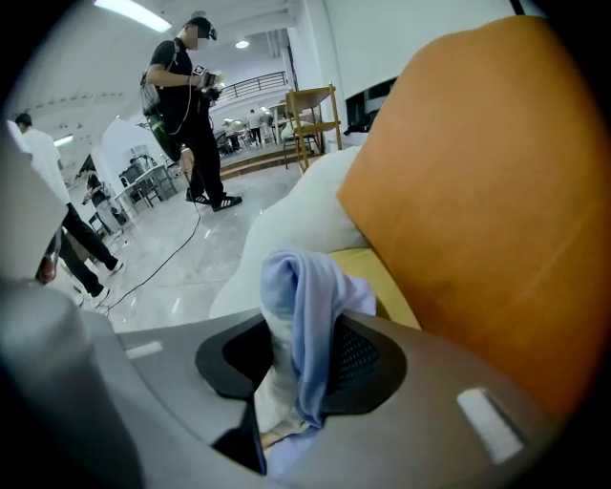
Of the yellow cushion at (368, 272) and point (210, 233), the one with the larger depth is point (210, 233).
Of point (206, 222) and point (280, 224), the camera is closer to point (280, 224).
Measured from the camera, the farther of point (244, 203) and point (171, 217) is point (171, 217).
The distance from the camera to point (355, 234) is 27.5 centimeters.
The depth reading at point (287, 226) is 30.6 centimeters.
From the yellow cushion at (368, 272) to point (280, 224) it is 20.7 centimeters.
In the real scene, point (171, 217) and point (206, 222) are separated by 92.8 centimeters, point to point.
